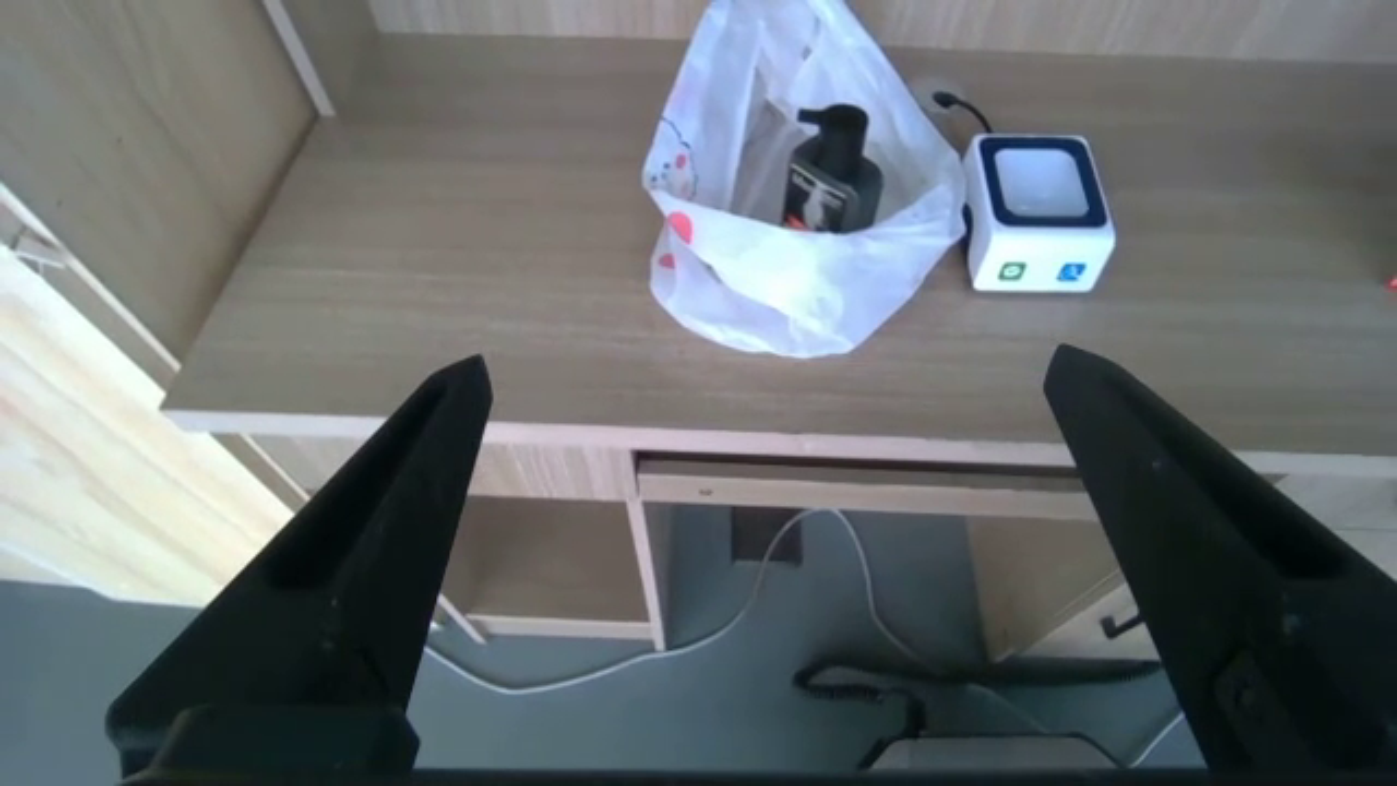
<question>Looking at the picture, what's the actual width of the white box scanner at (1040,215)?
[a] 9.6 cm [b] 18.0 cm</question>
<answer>[a] 9.6 cm</answer>
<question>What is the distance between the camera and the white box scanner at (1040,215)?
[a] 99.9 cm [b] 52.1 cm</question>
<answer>[b] 52.1 cm</answer>
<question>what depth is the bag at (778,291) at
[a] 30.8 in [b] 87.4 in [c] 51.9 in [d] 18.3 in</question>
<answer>[d] 18.3 in</answer>
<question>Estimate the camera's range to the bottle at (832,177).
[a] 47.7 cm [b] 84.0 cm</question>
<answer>[a] 47.7 cm</answer>
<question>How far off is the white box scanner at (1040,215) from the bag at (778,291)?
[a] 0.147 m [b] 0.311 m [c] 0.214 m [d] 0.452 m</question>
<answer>[c] 0.214 m</answer>
